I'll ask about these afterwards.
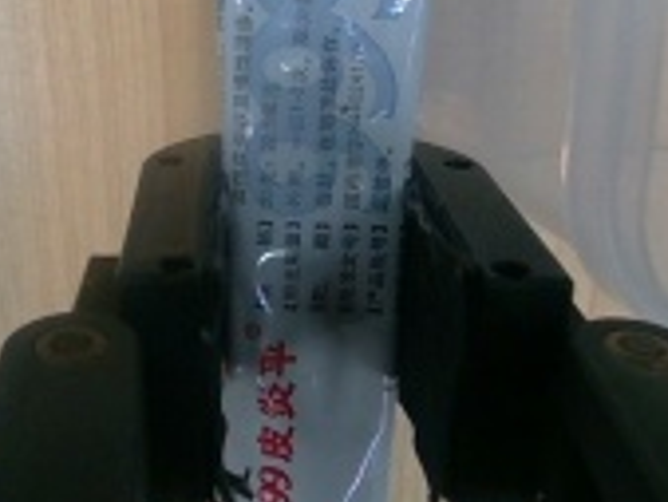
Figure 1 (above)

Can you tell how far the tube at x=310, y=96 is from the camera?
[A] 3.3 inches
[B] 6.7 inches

A

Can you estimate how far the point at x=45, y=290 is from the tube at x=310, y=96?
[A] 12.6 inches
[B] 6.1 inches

B

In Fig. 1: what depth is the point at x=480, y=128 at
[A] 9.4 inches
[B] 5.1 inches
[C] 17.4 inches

A

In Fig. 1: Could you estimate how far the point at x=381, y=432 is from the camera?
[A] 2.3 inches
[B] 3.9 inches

B

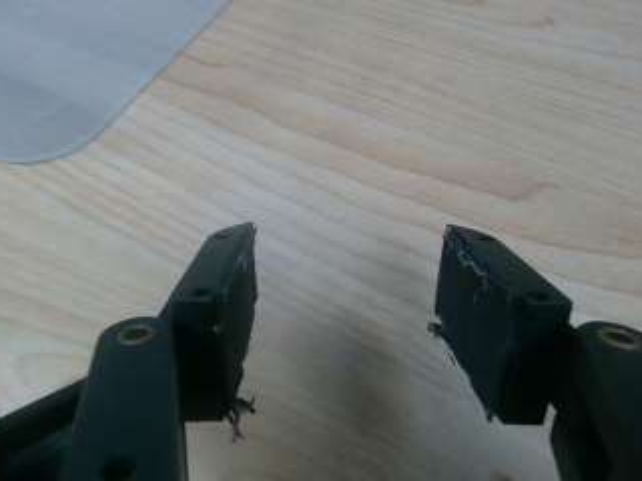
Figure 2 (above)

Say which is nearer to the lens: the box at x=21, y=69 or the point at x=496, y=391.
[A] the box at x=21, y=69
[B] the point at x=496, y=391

B

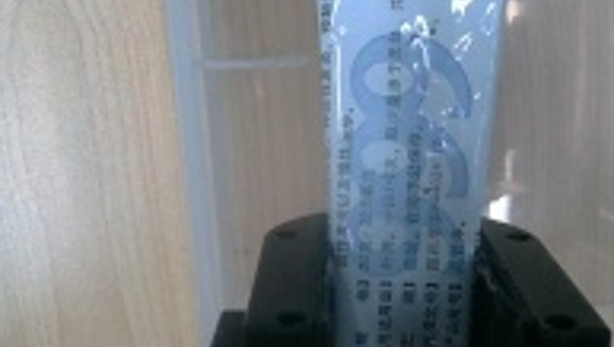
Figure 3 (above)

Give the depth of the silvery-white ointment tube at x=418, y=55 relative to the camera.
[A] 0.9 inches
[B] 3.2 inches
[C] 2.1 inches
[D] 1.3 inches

B

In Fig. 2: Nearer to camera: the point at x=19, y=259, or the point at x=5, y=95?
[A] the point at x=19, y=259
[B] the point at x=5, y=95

A

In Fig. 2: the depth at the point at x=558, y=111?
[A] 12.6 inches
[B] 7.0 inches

B

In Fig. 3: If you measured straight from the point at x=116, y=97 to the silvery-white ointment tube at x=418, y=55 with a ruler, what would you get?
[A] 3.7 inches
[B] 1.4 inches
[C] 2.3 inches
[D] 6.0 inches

D

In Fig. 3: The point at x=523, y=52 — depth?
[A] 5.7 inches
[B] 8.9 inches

B

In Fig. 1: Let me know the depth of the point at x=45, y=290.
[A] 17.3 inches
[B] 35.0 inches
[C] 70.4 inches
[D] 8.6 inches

D

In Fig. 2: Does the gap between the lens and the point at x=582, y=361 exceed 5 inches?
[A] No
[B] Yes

A

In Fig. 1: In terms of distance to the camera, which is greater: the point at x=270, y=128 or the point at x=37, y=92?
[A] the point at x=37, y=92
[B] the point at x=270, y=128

A

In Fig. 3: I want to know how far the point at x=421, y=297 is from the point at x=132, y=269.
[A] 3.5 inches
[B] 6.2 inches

B

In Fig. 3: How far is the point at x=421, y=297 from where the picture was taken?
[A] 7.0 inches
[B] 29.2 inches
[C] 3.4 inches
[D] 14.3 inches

C

